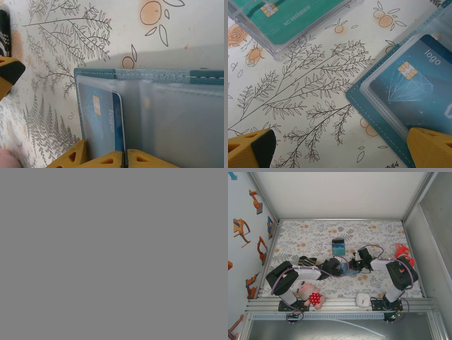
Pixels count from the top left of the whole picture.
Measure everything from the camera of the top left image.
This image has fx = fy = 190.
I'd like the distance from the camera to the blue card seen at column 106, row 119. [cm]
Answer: 11.3
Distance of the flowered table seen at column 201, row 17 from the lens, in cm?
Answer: 7.4
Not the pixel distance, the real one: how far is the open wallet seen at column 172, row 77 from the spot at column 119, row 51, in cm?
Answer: 4.1
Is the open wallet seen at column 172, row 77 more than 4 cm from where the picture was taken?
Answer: yes
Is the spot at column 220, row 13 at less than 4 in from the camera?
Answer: yes
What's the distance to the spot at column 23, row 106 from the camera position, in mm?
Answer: 278
